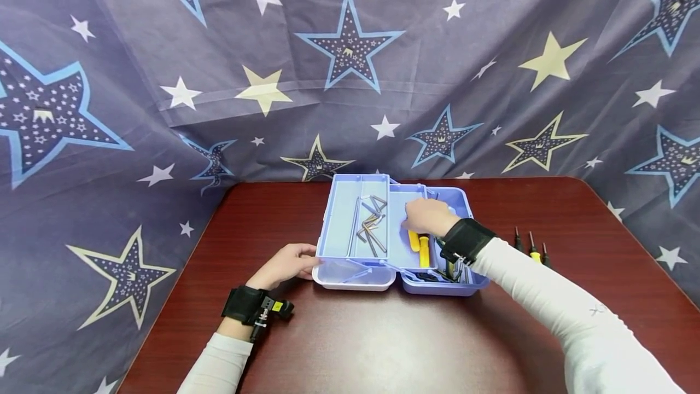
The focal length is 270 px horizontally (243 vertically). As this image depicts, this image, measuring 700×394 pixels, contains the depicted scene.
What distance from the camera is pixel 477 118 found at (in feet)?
2.09

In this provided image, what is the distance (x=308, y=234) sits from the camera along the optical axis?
2.093 feet

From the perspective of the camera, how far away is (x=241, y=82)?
1.789 feet

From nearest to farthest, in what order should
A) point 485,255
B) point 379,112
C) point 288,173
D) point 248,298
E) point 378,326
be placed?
point 485,255 < point 248,298 < point 378,326 < point 379,112 < point 288,173

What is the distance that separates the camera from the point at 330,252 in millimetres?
475

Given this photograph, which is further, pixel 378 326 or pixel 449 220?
pixel 378 326

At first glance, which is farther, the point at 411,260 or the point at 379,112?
the point at 379,112

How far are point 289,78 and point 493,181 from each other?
604 mm

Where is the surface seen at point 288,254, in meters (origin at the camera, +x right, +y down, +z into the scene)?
(-0.134, 0.116, 0.486)

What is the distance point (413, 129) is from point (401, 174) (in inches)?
6.25

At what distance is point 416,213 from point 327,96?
0.36m

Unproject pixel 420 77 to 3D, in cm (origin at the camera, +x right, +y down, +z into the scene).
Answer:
(11.5, -26.3, 53.0)

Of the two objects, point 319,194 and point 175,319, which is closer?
point 175,319

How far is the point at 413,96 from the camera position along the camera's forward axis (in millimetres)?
546

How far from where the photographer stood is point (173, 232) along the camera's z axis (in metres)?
0.57

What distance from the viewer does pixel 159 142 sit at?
429 millimetres

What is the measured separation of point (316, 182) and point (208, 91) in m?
0.35

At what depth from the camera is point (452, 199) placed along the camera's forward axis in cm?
64.5

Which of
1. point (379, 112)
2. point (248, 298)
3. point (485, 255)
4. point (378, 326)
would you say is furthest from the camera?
point (379, 112)

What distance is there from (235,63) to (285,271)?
0.45 m

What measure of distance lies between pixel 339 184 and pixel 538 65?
48.6 cm

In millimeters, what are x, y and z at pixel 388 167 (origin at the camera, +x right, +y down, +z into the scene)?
(72, -90, 726)

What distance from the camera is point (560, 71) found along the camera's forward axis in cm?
50.8
